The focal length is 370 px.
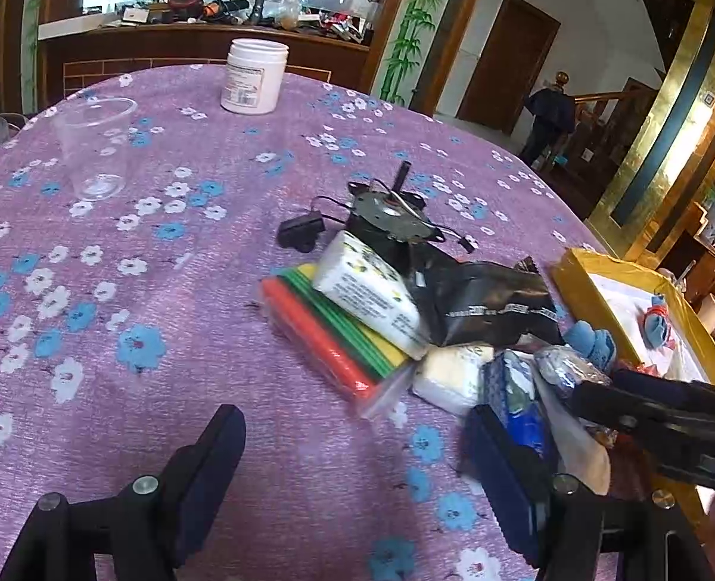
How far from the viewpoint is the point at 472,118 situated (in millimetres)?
4518

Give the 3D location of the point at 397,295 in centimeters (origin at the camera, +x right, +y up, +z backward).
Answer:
(2.0, -0.3, -18.9)

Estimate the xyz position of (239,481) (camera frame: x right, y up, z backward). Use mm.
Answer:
(-52, -84, -140)

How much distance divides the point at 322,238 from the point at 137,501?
0.794 ft

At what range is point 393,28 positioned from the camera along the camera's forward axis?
109.4cm

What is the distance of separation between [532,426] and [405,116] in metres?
0.637

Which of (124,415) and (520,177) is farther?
(520,177)

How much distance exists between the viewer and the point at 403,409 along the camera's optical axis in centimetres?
19.2

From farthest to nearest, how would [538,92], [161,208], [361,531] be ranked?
[538,92] > [161,208] > [361,531]

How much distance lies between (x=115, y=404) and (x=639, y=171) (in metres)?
2.461

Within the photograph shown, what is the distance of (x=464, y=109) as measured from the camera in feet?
14.538

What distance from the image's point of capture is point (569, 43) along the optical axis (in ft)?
11.906

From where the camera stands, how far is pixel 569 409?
0.165 meters

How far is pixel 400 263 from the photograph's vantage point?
22.2cm

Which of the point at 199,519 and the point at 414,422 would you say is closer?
the point at 199,519

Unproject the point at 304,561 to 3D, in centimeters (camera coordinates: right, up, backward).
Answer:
(-2.2, -11.1, -12.1)

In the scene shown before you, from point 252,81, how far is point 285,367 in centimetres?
42.9

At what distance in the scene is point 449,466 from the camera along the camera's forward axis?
0.568 ft

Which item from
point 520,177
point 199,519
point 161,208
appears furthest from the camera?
point 520,177

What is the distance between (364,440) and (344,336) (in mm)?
54

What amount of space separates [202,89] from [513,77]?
16.579 ft

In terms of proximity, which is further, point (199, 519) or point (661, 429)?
point (661, 429)

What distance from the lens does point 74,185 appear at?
239mm
